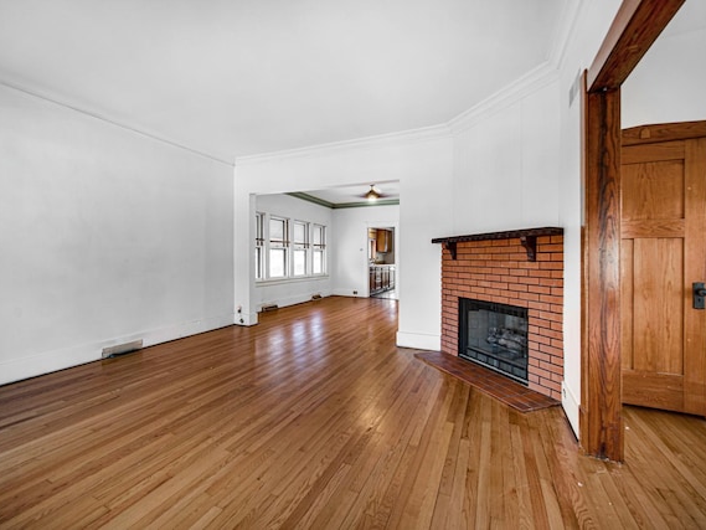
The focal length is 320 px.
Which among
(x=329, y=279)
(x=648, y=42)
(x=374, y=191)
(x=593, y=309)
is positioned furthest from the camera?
(x=329, y=279)

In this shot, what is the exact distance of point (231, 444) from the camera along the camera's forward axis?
6.39 feet

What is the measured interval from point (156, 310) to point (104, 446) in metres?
2.46

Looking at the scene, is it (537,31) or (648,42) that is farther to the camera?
(537,31)

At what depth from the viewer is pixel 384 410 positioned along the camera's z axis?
2424 millimetres

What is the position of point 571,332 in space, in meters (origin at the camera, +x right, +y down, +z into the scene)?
(1.50, 0.46, 2.30)

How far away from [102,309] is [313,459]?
310 cm

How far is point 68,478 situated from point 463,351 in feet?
11.0

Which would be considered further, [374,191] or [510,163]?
[374,191]

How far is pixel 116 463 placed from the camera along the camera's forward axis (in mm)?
1750

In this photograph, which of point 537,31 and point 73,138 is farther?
point 73,138

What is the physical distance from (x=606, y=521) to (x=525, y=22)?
9.31ft

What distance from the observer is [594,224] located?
1.85 m

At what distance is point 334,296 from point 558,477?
752 centimetres

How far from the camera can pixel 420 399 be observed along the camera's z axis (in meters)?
2.62

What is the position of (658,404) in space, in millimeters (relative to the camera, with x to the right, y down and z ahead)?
(2161, 987, 2396)

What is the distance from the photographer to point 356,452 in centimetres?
189

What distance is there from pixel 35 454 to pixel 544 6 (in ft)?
13.5

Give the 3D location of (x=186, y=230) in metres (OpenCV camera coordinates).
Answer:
(-2.36, -0.49, 4.47)

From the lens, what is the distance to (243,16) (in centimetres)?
208

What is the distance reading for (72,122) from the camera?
3.19 metres

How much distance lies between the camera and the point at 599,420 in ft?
6.08

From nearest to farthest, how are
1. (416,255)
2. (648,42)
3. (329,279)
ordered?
(648,42) → (416,255) → (329,279)
